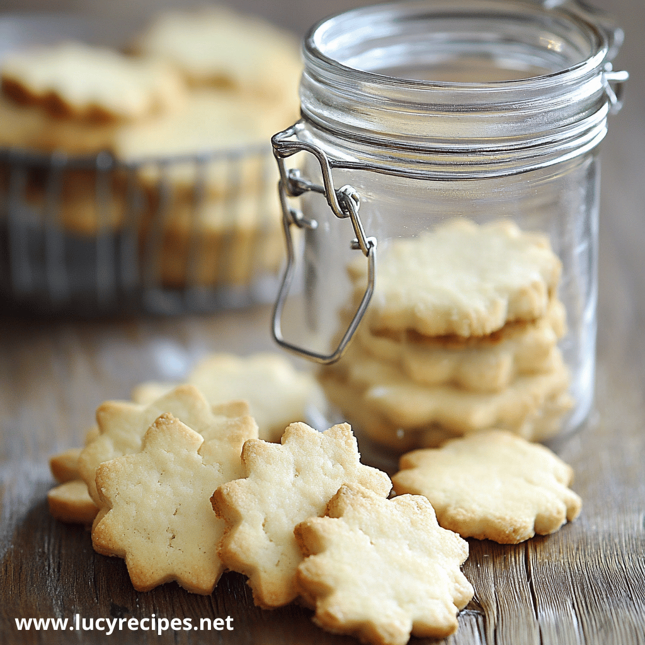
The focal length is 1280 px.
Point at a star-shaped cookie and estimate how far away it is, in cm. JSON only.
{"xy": [461, 278], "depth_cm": 35.2}
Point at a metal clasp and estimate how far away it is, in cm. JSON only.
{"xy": [296, 218], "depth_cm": 36.5}
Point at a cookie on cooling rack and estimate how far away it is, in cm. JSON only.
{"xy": [225, 51], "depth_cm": 53.4}
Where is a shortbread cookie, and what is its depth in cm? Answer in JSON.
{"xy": [434, 430], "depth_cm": 36.3}
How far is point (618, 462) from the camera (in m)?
0.377
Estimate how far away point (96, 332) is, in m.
0.449
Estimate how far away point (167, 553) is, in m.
0.317
